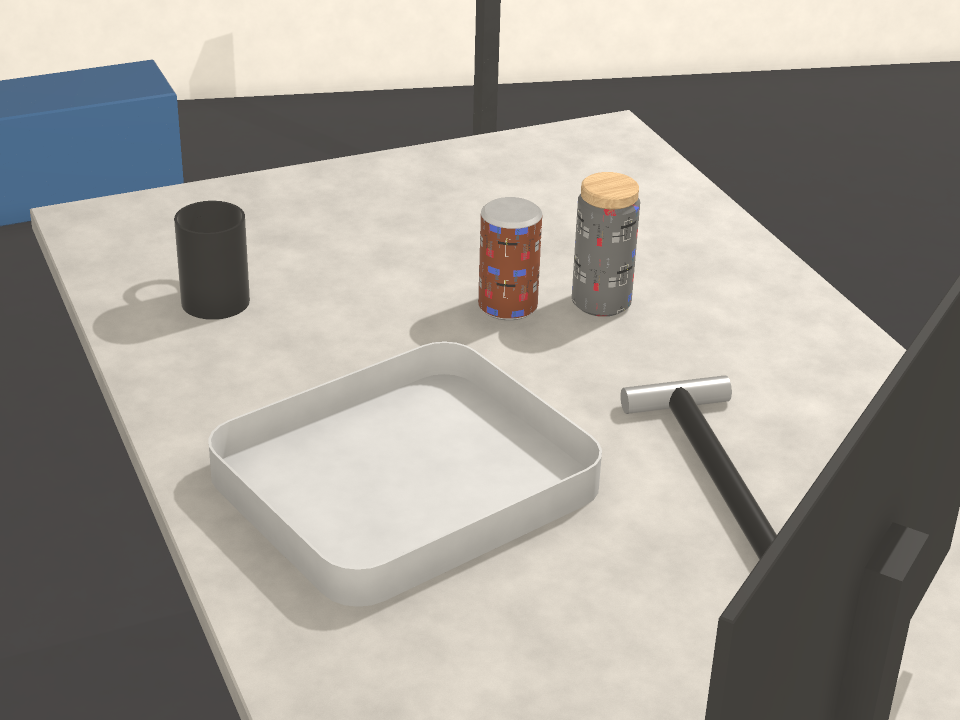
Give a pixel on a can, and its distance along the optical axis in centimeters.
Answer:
(509, 258), 180.6 centimeters

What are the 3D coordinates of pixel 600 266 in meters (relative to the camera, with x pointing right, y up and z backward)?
(0.130, 0.101, -1.825)

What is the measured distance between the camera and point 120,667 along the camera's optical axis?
2.420 metres

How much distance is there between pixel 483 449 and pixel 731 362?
1.028 ft

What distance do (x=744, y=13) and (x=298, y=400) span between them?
278.6 centimetres

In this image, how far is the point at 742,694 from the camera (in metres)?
0.892

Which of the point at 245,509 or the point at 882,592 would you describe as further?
the point at 245,509

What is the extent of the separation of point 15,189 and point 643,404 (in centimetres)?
211.5

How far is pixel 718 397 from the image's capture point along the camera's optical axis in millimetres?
1717

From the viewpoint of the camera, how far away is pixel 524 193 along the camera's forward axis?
2.105m

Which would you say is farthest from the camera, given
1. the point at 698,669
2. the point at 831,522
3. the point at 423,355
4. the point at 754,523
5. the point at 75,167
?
the point at 75,167

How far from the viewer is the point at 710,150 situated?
12.690ft

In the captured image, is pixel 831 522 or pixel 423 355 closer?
pixel 831 522

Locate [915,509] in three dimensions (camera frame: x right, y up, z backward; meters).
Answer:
(0.309, -0.106, -1.200)

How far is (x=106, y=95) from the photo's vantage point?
346.7 centimetres

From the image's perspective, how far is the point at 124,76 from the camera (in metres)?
3.548

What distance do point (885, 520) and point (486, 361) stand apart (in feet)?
2.179

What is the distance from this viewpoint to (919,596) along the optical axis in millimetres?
1343

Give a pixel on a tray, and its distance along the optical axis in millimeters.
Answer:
(402, 470), 1617 millimeters
